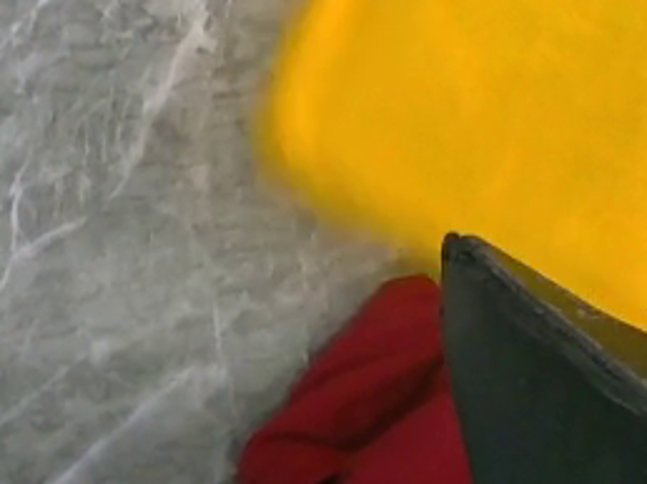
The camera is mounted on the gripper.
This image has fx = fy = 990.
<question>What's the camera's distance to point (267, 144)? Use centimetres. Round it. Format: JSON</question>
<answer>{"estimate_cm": 39}</answer>
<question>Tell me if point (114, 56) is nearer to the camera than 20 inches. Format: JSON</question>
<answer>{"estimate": true}</answer>
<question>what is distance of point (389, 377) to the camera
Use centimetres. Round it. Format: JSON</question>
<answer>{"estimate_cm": 37}</answer>
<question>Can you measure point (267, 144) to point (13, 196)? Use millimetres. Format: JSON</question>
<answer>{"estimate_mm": 102}</answer>
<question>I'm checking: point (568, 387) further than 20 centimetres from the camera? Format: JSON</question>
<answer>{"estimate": false}</answer>
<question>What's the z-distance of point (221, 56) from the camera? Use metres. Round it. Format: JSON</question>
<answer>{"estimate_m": 0.38}</answer>
